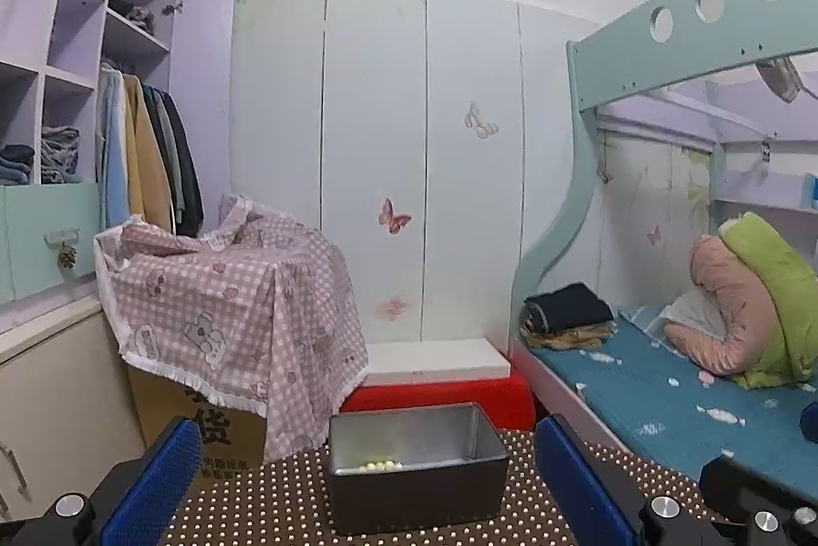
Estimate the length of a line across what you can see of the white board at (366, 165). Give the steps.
Actual size ≈ 39.7 cm
Edges: (321, 165), (425, 165)
Size in the image = 425 - 321 = 104 px
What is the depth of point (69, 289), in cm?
83.8
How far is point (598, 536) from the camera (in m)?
0.071
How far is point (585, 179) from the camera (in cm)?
154.1
